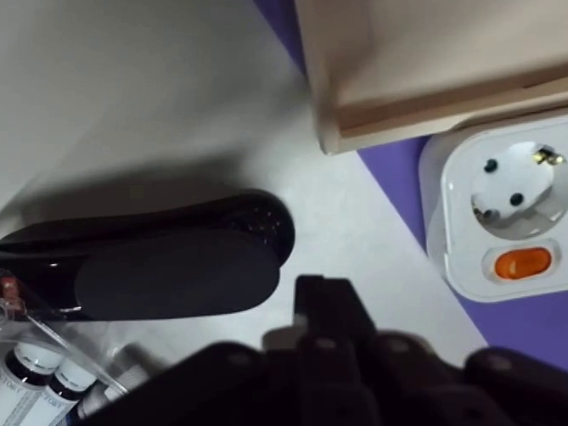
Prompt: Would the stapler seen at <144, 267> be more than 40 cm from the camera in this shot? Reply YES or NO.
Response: NO

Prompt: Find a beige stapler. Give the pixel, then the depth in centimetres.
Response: Not found

